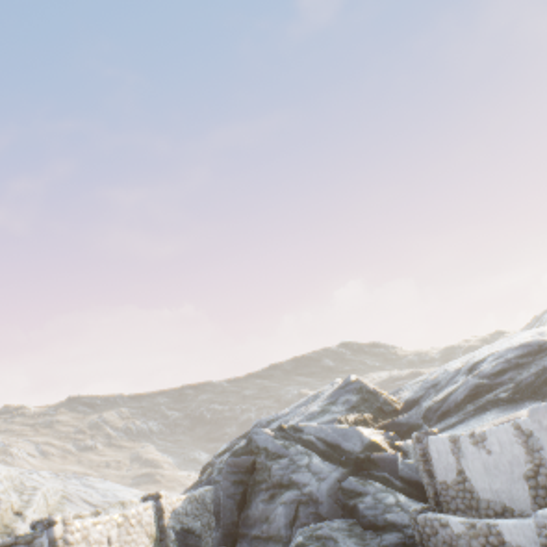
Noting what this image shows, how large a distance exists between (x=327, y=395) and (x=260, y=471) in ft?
26.2

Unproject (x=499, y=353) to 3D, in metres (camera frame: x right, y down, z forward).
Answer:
(11.59, 4.11, 30.58)

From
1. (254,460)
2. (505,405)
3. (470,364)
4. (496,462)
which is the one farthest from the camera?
(470,364)

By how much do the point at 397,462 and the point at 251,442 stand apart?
577 cm

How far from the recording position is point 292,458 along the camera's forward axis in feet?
71.4

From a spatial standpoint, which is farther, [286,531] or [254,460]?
[254,460]

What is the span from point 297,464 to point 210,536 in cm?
498

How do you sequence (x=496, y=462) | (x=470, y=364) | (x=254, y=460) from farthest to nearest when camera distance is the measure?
(x=470, y=364) → (x=254, y=460) → (x=496, y=462)

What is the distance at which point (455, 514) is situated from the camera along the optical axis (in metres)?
17.6

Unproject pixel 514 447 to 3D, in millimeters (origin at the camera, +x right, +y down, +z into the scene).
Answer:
(5849, 4234, 14594)

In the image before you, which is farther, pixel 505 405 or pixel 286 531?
pixel 505 405

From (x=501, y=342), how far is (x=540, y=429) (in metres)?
21.1

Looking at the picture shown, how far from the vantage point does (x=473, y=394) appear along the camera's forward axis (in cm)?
2781

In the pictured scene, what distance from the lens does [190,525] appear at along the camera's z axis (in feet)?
67.6

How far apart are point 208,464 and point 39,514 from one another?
12.7 meters

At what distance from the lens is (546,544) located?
12.4 meters

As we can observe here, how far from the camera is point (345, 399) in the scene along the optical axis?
2915 cm

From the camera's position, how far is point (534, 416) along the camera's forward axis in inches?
540

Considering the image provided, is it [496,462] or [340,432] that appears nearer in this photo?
[496,462]

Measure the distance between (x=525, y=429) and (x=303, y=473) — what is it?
890 centimetres

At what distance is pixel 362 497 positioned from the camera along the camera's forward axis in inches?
785

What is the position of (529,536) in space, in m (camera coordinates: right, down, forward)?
(5.51, 5.67, 13.04)

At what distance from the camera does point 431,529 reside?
17.2 metres
